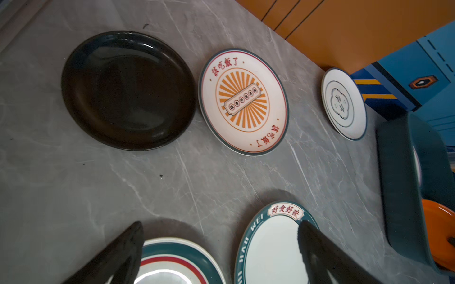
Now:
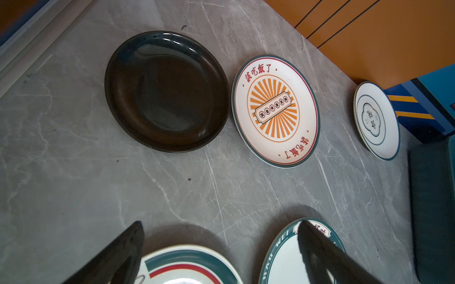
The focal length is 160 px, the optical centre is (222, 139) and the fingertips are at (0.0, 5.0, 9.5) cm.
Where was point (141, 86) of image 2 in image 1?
[101, 88]
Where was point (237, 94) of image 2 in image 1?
[204, 89]
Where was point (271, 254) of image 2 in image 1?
[246, 238]
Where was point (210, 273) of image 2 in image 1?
[187, 262]
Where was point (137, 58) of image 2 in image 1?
[94, 61]
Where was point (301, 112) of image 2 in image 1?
[270, 101]
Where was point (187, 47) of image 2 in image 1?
[148, 45]
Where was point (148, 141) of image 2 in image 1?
[114, 142]
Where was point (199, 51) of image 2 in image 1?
[160, 49]
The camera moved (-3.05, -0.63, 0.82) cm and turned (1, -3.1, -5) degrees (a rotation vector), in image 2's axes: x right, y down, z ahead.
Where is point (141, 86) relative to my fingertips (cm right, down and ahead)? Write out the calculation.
Same point in image 1: (101, 88)
Lens distortion: small
Corrected for the turn = (101, 88) rotated by (-1, 3.1, 5) degrees = (119, 83)
Disparity in x = 119 - 141 = -22 px
Pixels from centre = 119 - 222 = -103 px
Depth = (focal length * move right - pixels from centre * move ahead) / disparity = (160 * (-3.05) - (-103) * 0.82) / (-22) = (-488 - (-84.46)) / (-22) = -403.54 / (-22) = 18.3 cm
Right of the camera ≈ -9.3 cm
Down from the camera ≈ -5.8 cm
From the fingertips = (right, down, depth) - fingertips = (-9.3, -5.8, 18.3) - (0.0, 5.0, 9.5) = (-9.3, -10.8, 8.8) cm
Would closing now pinch that exact spot? no
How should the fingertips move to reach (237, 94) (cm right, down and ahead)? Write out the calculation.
Same point in image 1: (204, 89)
Lens distortion: small
Corrected for the turn = (204, 89) rotated by (-1, 3.1, 5) degrees = (217, 91)
Disparity in x = 217 - 237 = -20 px
Pixels from centre = 217 - 222 = -5 px
Depth = (focal length * move right - pixels from centre * move ahead) / disparity = (160 * (-3.05) - (-5) * 0.82) / (-20) = (-488 - (-4.1)) / (-20) = -483.9 / (-20) = 24.2 cm
Right of the camera ≈ 2.3 cm
Down from the camera ≈ -6.4 cm
From the fingertips = (right, down, depth) - fingertips = (2.3, -6.4, 24.2) - (0.0, 5.0, 9.5) = (2.3, -11.4, 14.7) cm
Would closing now pinch that exact spot? no
